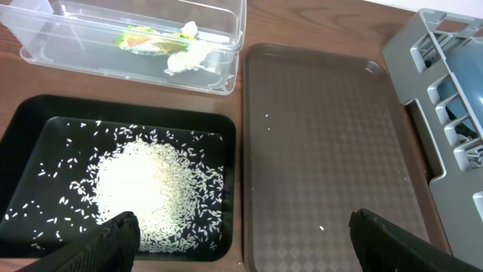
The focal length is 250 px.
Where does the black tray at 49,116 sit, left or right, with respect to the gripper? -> Left
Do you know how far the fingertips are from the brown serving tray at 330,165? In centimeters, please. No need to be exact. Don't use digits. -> Thirty-two centimetres
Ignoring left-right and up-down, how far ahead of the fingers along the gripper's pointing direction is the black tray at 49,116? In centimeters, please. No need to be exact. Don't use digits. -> Twenty-four centimetres
